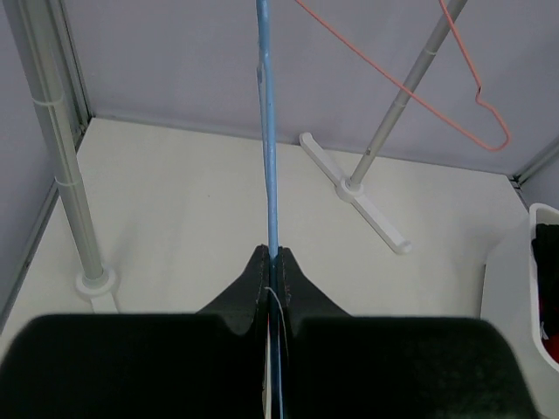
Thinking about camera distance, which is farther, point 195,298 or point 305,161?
point 305,161

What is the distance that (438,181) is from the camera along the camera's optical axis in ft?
2.925

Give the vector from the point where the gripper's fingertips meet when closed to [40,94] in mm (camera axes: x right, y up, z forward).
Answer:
(-182, 110, 109)

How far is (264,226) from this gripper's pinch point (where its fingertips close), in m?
0.525

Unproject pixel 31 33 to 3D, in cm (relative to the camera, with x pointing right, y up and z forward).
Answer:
(-16.5, 11.9, 22.3)

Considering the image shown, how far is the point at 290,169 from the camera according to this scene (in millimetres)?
786

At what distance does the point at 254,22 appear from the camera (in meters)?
0.623

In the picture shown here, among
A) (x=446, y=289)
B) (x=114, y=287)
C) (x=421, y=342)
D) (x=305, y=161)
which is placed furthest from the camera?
(x=305, y=161)

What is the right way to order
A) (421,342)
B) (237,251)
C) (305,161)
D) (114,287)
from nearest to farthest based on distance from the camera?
(421,342) < (114,287) < (237,251) < (305,161)

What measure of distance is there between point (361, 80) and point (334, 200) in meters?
0.265

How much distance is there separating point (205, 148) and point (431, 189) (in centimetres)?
56.5

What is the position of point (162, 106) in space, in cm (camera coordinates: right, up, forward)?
(-26.6, 23.9, 75.9)

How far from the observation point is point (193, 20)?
614 mm

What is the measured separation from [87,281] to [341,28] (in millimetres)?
618

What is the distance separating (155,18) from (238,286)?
2.183 feet

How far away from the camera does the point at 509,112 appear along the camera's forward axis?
32.41 inches

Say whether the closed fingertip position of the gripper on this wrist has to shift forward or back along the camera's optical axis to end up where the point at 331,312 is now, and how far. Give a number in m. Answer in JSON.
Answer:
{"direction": "back", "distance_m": 0.069}

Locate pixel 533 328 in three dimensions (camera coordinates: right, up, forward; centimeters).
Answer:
(35.5, -16.3, 47.3)

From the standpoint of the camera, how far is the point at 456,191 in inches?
34.81

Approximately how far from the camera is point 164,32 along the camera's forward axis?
0.629 meters

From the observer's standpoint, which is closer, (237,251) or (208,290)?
(208,290)

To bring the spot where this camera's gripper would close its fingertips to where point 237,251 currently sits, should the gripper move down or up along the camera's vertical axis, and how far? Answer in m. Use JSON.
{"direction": "down", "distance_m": 0.052}

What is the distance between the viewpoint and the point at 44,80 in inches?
9.85

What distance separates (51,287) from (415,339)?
61.1cm

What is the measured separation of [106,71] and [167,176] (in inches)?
9.69

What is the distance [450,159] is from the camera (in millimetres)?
947

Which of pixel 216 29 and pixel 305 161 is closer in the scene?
pixel 216 29
